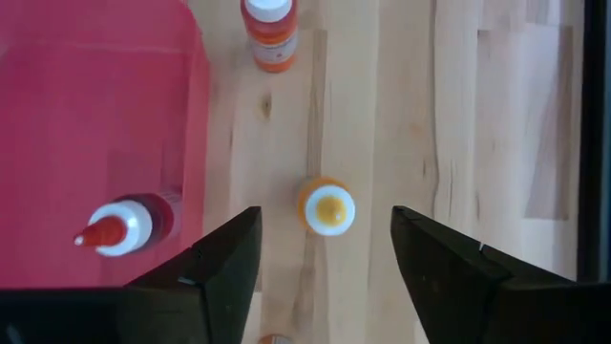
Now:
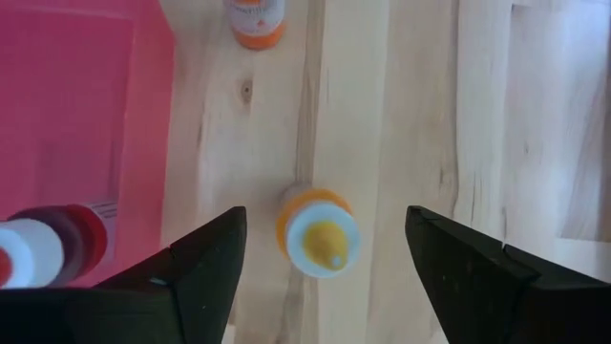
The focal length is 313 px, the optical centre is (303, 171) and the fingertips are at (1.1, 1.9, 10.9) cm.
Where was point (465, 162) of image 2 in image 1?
[443, 157]
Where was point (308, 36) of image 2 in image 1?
[314, 61]
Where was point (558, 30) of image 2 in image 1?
[516, 47]
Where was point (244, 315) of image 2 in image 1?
[268, 285]
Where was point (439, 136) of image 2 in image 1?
[421, 136]
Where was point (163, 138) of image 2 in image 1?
[204, 143]
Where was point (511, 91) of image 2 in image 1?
[480, 99]
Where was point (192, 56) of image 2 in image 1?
[223, 79]
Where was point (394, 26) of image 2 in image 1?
[382, 50]
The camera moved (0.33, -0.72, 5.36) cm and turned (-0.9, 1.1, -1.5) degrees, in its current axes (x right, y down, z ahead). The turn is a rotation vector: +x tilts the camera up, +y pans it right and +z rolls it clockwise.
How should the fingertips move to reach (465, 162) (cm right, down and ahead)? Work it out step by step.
Same point in image 1: (443, 157)
Lens distortion: small
With the camera's turn undone = (443, 157) rotated by (0.9, -1.1, 1.5) degrees = (436, 156)
Parallax in x = 436 - 465 = -29 px
Pixels from centre = 436 - 303 = 133 px
Depth = (focal length * move right - pixels from centre * move ahead) / parallax = (313 * 0.33 - 133 * 5.36) / (-29) = (103.29 - 712.88) / (-29) = -609.59 / (-29) = 21.0 cm
Right of the camera = (x - centre x) * depth / focal length = (465 - 303) * 21.0 / 313 = 10.9 cm
Down from the camera = (y - centre y) * depth / focal length = (162 - 171) * 21.0 / 313 = -0.6 cm
From the fingertips = (right, down, depth) - fingertips = (10.9, -0.6, 21.0) - (1.1, 1.9, 10.9) = (9.8, -2.5, 10.1) cm
If I closed now, would that point be between the fingertips? no
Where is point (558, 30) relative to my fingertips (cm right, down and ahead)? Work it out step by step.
Same point in image 1: (516, 47)
Lens distortion: small
With the camera's turn undone = (516, 47) rotated by (0.9, -1.1, 1.5) degrees = (512, 48)
Parallax in x = 512 - 558 = -46 px
Pixels from centre = 512 - 303 = 209 px
Depth = (focal length * move right - pixels from centre * move ahead) / parallax = (313 * 0.33 - 209 * 5.36) / (-46) = (103.29 - 1120.24) / (-46) = -1016.95 / (-46) = 22.1 cm
Right of the camera ≈ 18.2 cm
Down from the camera ≈ -10.2 cm
From the fingertips = (right, down, depth) - fingertips = (18.2, -10.2, 22.1) - (1.1, 1.9, 10.9) = (17.1, -12.1, 11.2) cm
If I closed now, would that point be between the fingertips? no
